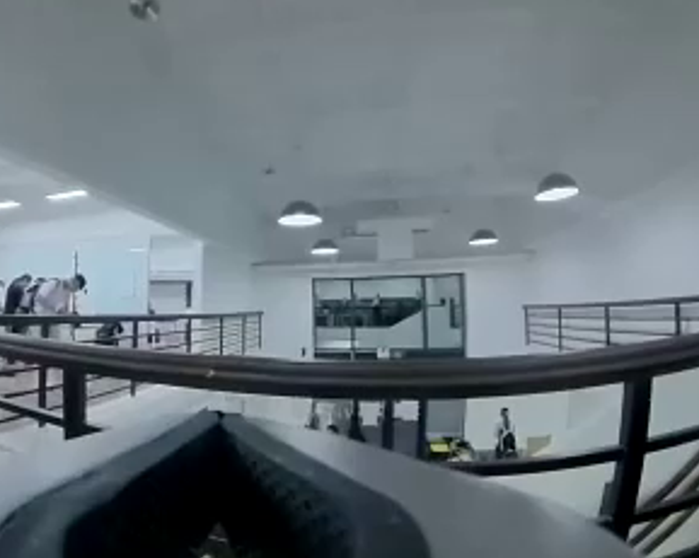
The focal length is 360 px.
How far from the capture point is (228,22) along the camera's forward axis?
285.0cm

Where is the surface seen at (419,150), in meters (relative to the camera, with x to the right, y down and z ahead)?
(1.119, -1.892, 5.559)

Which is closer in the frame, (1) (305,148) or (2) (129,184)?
(2) (129,184)

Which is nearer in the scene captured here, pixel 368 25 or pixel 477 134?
pixel 368 25

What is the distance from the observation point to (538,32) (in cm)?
343.9

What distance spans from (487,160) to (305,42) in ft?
12.33

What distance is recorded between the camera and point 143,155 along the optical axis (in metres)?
3.30

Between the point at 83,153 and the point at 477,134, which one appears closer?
the point at 83,153

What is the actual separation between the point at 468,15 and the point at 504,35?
52.2 centimetres

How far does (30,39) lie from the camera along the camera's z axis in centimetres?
165.8

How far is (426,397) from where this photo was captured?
74.7cm

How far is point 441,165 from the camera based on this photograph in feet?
19.83

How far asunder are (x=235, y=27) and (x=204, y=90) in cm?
98.4

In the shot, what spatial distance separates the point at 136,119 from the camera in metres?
3.08

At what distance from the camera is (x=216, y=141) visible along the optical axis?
467.4cm

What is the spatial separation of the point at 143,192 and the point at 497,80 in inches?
170.24

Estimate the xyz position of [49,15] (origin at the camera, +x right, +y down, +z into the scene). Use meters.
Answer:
(-2.178, -2.089, 1.763)

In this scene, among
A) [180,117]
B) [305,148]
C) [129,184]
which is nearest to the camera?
[129,184]

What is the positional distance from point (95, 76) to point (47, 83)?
0.58m

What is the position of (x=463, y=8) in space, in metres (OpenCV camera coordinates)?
(1.258, -2.498, 3.122)

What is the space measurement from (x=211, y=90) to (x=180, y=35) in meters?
0.89

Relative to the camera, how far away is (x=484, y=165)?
19.935 ft

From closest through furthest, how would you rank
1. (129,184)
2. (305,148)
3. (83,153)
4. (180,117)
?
(83,153) → (129,184) → (180,117) → (305,148)
